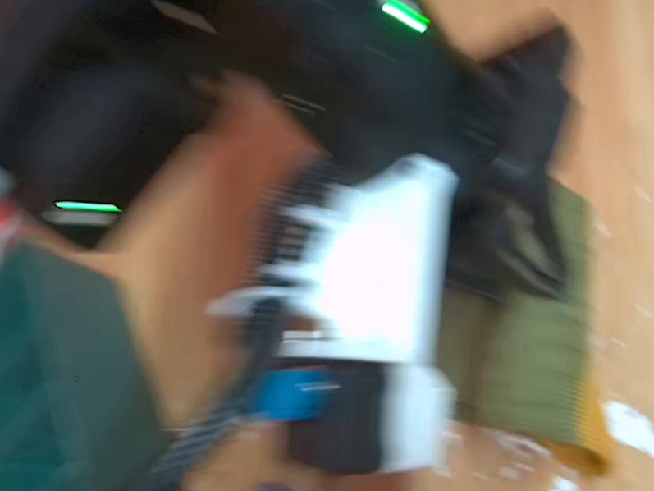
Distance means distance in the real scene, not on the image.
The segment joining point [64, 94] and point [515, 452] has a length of 230 mm.
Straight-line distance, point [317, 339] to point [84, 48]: 96 mm.
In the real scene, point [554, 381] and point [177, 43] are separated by 184 mm, point to point.
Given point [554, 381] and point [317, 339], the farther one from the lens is point [554, 381].
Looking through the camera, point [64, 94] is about 155 mm away.
